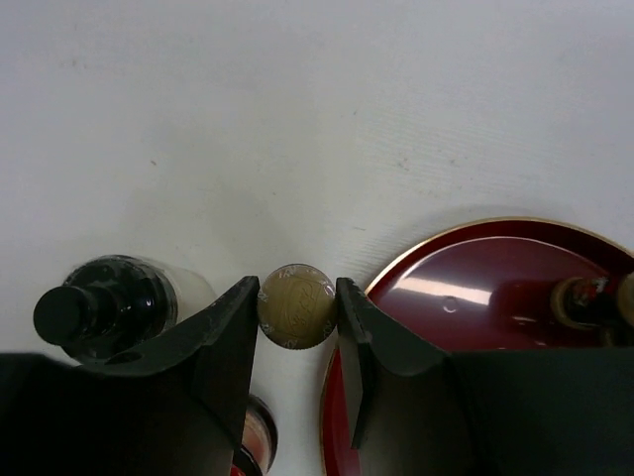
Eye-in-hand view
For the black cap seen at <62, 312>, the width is 2.3 cm.
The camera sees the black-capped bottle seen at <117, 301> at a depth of 17.9 cm.
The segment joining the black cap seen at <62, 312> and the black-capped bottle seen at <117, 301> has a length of 2.5 cm.
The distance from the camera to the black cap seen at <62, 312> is 15.8 cm.
